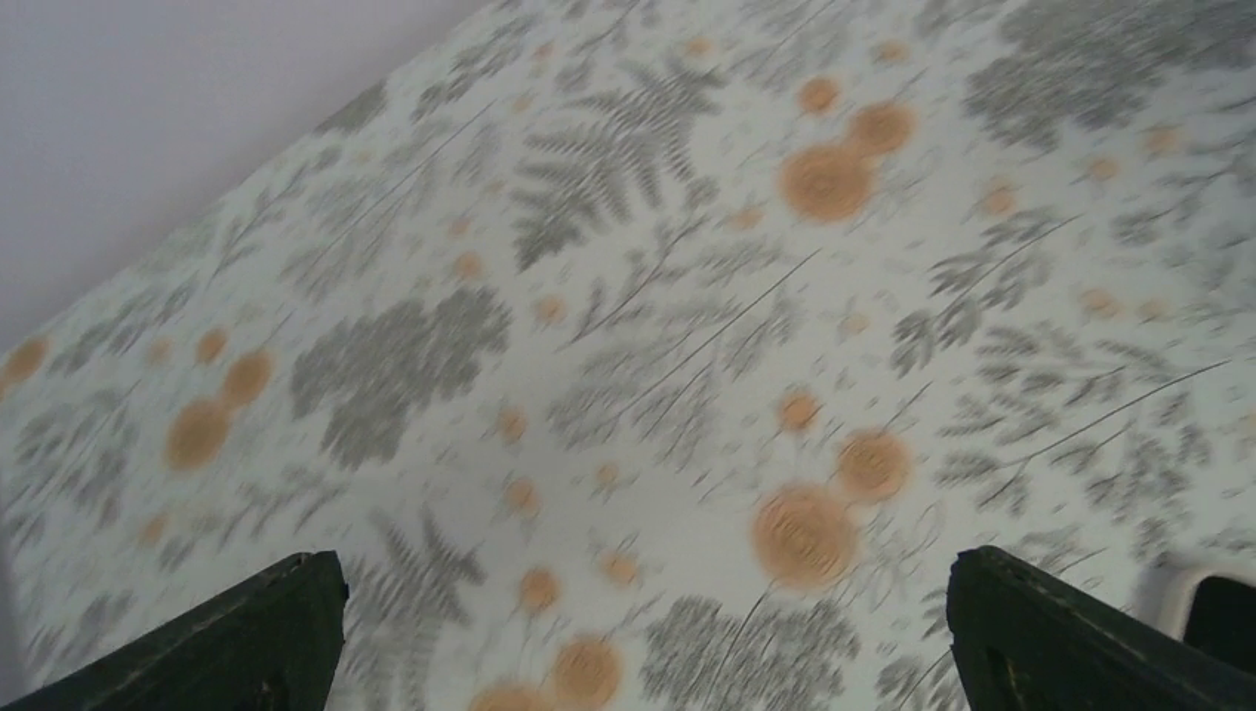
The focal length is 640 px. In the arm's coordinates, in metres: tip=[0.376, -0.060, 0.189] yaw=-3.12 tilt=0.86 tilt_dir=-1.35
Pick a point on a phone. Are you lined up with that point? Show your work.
Phone: pixel (1210, 600)
Spot straight below the gripper: (745, 610)
Gap right in the image ≈ 0.158 m
Gap up in the image ≈ 0.002 m
Image right, in the arm's axes = (cos(yaw), sin(yaw)) = (cos(-3.12), sin(-3.12)) = (-1.000, -0.022)
Image up, in the arm's axes = (-sin(yaw), cos(yaw)) = (0.022, -1.000)
Move = gap right × image right + gap up × image up = 0.158 × (-1.000, -0.022) + 0.002 × (0.022, -1.000) = (-0.158, -0.005) m
Target = tip + move = (0.376, -0.060) + (-0.158, -0.005) = (0.218, -0.065) m
Length of the move = √((-0.158)² + (-0.005)²) = 0.158 m
Lined up (within 0.02 m)? 0.158 ≥ 0.02, so no
